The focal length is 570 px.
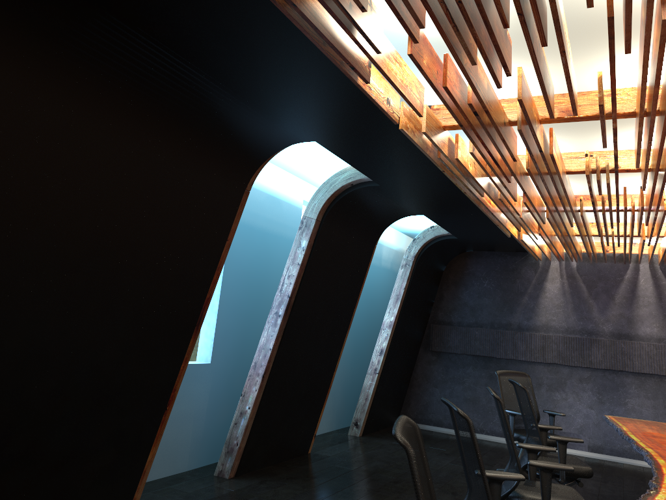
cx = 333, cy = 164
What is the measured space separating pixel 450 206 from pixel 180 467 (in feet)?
13.1

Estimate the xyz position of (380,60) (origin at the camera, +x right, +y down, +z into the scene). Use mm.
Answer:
(254, -552, 3028)

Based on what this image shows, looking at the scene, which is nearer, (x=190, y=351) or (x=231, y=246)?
(x=190, y=351)

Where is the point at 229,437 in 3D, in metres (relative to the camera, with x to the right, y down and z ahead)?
(-1.06, 2.80, 5.84)

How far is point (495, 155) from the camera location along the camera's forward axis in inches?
173

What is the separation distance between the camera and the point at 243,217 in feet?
22.8

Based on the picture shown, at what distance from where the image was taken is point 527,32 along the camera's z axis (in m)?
2.55

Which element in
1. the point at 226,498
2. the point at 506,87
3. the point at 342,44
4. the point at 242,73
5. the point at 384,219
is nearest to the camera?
the point at 342,44

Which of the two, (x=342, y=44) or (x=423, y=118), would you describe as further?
(x=423, y=118)

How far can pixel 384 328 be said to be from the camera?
29.0 feet

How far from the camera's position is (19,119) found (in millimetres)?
3124

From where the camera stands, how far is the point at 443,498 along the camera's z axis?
5.75m

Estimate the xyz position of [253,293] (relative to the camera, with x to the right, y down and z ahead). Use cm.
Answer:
(-98, 160, 708)

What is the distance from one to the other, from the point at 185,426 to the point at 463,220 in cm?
408

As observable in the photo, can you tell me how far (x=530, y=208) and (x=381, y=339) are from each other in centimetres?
386

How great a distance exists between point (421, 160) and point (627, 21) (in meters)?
2.72

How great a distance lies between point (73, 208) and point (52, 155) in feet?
1.25

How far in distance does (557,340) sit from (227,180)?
6913 millimetres

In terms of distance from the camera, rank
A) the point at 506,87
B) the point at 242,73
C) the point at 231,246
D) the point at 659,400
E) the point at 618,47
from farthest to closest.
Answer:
the point at 659,400, the point at 231,246, the point at 506,87, the point at 618,47, the point at 242,73

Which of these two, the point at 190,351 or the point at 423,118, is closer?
the point at 423,118

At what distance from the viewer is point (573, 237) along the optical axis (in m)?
7.80

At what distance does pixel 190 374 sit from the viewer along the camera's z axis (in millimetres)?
5989

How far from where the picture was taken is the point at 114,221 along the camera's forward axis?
3817mm
